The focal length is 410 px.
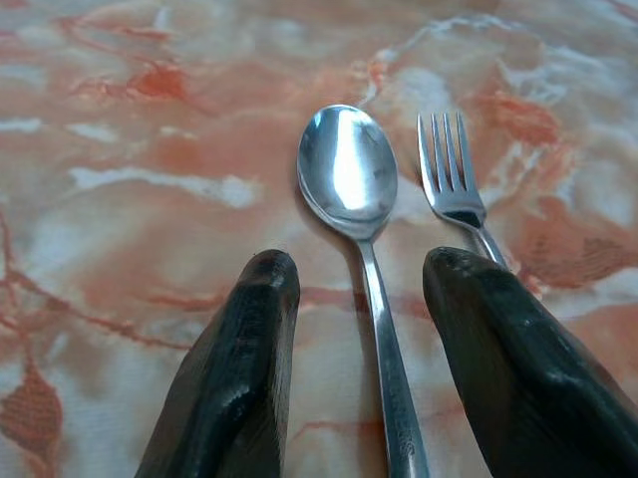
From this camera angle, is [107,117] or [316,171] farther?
[107,117]

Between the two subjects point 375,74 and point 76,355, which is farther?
point 375,74

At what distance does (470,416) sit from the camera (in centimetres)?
8.6

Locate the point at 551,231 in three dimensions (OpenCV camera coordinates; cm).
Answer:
(9.7, -0.2, 16.6)

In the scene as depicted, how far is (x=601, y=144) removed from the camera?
0.203m

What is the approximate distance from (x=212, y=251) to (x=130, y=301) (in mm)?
31

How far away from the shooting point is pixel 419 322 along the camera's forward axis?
0.442 ft

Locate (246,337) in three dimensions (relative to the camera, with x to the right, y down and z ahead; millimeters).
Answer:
(-11, 16, 65)

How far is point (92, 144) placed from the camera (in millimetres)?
173

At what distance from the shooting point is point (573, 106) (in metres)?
0.222

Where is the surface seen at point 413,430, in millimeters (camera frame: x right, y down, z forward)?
(27, 54, 112)

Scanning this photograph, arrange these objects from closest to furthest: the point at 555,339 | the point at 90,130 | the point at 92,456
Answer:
the point at 555,339 → the point at 92,456 → the point at 90,130

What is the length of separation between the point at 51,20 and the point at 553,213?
0.283 meters

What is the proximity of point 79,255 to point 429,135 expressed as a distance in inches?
6.19

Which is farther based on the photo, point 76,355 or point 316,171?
point 316,171

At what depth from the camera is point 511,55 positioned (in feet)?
0.819

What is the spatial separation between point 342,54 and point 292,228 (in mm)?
132

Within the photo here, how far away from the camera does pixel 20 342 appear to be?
12.2cm

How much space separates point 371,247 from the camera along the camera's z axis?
14.7 cm

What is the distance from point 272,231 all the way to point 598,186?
0.151 meters

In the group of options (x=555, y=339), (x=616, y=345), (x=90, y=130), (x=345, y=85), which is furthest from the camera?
(x=345, y=85)

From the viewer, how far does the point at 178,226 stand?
0.151m

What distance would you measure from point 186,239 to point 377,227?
70 mm
